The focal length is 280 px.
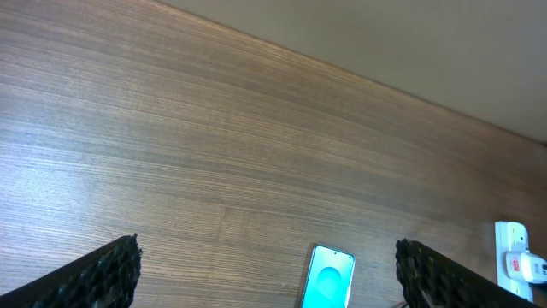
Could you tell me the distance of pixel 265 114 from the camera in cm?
44.4

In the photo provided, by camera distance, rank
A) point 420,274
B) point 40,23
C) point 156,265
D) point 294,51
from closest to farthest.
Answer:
point 420,274 < point 156,265 < point 40,23 < point 294,51

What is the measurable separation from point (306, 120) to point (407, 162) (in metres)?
0.21

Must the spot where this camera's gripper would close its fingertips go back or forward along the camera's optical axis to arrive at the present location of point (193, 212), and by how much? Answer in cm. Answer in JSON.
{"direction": "forward", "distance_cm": 28.1}

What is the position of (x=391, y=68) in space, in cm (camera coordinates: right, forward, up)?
(20.9, 49.3, 15.5)

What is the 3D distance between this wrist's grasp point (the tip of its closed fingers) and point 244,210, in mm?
310

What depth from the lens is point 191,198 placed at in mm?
380

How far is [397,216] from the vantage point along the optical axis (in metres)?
0.48

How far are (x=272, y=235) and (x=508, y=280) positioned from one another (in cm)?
45.6

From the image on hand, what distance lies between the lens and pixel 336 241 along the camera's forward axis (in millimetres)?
432

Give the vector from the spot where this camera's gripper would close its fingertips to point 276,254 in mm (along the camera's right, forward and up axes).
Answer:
(4, 303, -110)

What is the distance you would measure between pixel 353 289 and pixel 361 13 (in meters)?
0.41

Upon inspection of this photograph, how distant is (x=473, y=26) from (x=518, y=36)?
0.07 metres

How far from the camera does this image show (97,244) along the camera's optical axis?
0.33 meters

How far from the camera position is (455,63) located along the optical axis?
1.503 feet

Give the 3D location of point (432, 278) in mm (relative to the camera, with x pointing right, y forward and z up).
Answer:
(46, 80, -36)

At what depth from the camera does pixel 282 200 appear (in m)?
0.42

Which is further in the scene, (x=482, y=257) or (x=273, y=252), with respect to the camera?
(x=482, y=257)

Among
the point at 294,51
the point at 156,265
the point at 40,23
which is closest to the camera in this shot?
the point at 156,265

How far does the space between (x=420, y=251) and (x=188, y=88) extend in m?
0.39

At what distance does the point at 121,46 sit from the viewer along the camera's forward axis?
0.40 meters

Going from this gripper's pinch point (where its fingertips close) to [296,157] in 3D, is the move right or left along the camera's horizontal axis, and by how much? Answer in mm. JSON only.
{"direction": "right", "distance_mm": 36}

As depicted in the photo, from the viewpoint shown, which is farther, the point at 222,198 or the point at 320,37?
the point at 320,37

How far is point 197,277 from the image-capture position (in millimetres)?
359

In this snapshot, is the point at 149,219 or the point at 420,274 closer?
the point at 420,274

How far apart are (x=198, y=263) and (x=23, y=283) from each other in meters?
0.19

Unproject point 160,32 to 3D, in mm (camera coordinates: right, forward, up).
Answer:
(-174, 420, 186)
